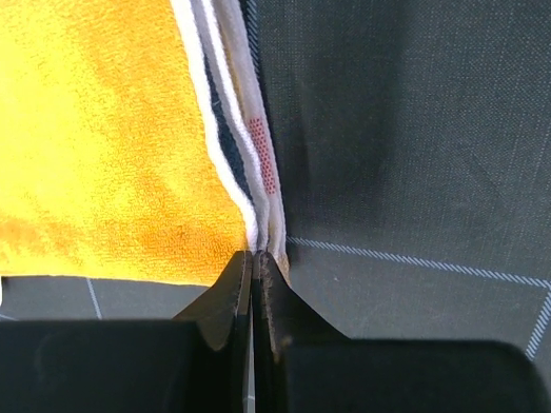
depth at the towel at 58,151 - 16.4 centimeters.
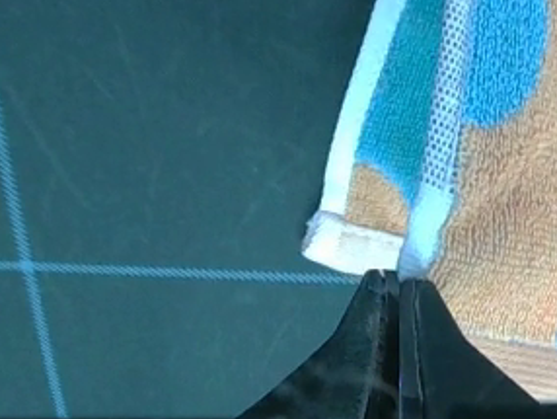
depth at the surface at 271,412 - 8.4 centimeters.
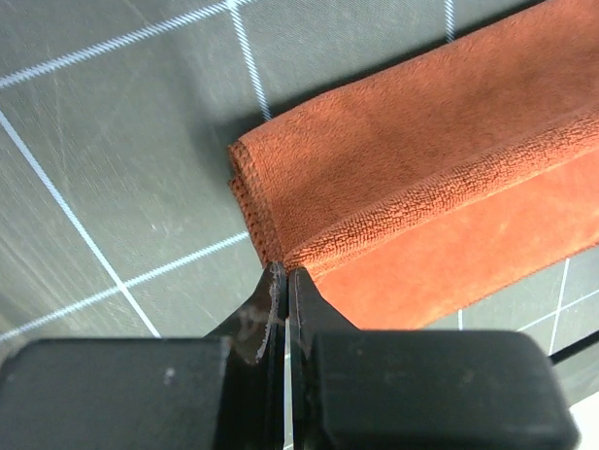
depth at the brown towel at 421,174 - 16.3 centimeters.
